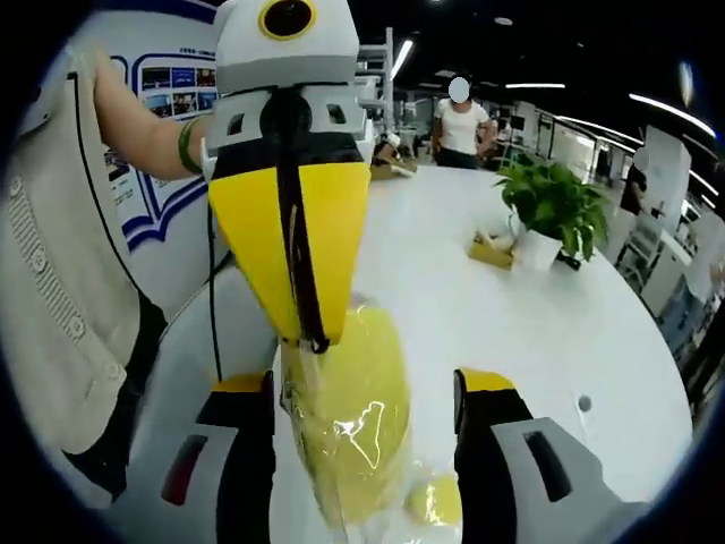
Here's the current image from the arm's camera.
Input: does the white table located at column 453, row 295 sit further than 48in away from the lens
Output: No.
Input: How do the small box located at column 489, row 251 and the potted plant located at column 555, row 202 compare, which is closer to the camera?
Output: potted plant
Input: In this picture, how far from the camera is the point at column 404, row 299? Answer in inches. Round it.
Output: 21
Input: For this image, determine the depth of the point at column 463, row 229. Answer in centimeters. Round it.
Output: 79
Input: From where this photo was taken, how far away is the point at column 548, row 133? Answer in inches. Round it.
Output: 141
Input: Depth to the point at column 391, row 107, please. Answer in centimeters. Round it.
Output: 177
